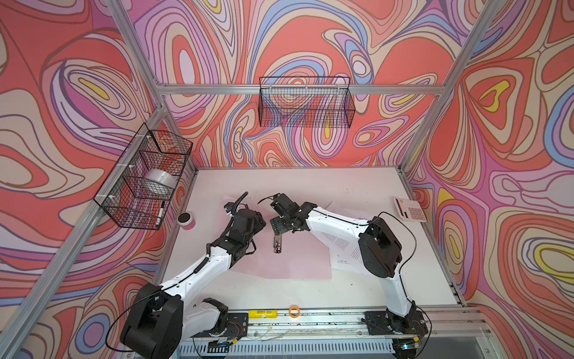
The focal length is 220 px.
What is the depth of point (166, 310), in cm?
40.4
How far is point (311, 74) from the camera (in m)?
0.91
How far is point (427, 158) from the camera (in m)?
1.07
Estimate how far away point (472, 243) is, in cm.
79.9
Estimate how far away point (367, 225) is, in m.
0.55
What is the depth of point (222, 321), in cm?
65.3
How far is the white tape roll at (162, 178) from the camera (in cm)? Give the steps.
Physical span ≈ 11.6 cm
Endpoints: (146, 172), (177, 183)
Apparent span = √((177 - 146)² + (183 - 172)²) = 33 px
Depth = focal length · physical span / apparent span = 220 · 11.6 / 33 = 77.3 cm
